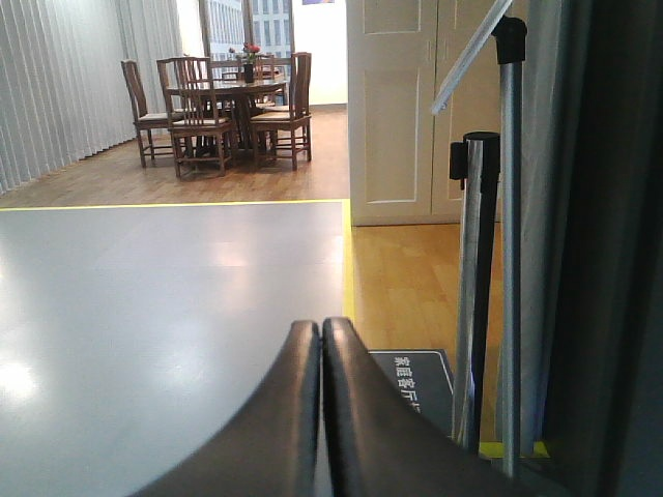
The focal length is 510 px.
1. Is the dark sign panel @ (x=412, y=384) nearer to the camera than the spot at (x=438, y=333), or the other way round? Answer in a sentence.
It looks like the dark sign panel @ (x=412, y=384) is nearer.
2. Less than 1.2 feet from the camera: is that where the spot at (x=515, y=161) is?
no
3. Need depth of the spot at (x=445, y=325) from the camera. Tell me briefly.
6.5 feet.
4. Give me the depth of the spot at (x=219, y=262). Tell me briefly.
8.9 feet or so.
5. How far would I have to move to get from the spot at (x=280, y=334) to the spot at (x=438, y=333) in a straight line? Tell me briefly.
Around 2.0 feet.
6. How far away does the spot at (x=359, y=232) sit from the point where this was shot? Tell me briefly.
Close to 10.0 feet.
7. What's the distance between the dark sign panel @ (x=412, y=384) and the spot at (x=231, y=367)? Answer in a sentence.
I get 2.1 feet.
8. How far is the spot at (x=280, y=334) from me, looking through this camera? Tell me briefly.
Estimated at 6.5 feet.
